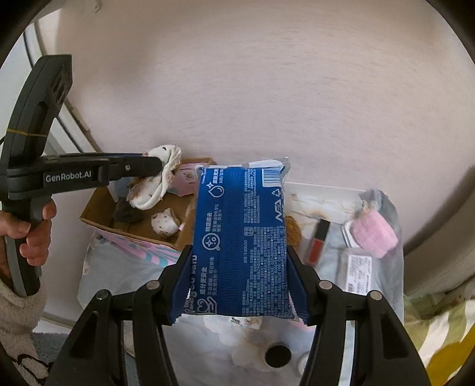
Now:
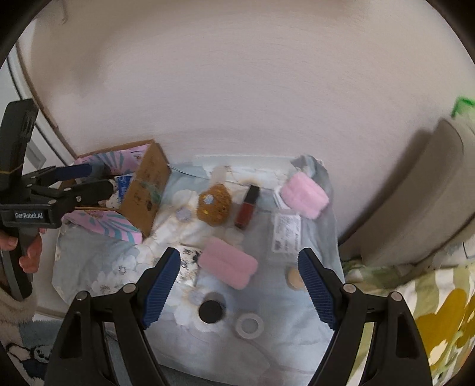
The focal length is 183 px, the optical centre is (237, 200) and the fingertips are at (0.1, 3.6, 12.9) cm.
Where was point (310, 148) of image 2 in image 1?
[380, 181]
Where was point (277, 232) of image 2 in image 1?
[351, 274]
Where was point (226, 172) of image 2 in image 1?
[292, 200]
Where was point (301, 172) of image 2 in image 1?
[373, 209]
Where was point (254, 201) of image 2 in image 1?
[324, 237]
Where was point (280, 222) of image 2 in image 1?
[354, 264]
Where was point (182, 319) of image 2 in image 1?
[240, 360]
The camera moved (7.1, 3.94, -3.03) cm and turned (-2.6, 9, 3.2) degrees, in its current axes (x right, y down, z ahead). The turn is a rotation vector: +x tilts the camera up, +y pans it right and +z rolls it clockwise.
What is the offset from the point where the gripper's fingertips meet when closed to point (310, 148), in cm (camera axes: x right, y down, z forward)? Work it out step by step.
Same point in image 1: (380, 181)
Lens distortion: too large to triangulate
Depth ≈ 31.2 cm
Right of the camera ≈ 13.7 cm
Down from the camera ≈ -9.8 cm
Offset = (right, down, depth) - fingertips = (13.7, -9.8, 31.2) - (0.1, 3.6, 12.9) = (13.6, -13.4, 18.3) cm
Would the fingertips close on that exact spot? no
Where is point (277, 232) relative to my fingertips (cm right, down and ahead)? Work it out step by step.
Same point in image 1: (351, 274)
Lens distortion: too large to triangulate
Depth ≈ 26.2 cm
Right of the camera ≈ 5.9 cm
Down from the camera ≈ 4.7 cm
Offset = (right, down, depth) - fingertips = (5.9, 4.7, 26.2) - (0.1, 3.6, 12.9) = (5.8, 1.1, 13.3) cm
Would the fingertips close on that exact spot? no
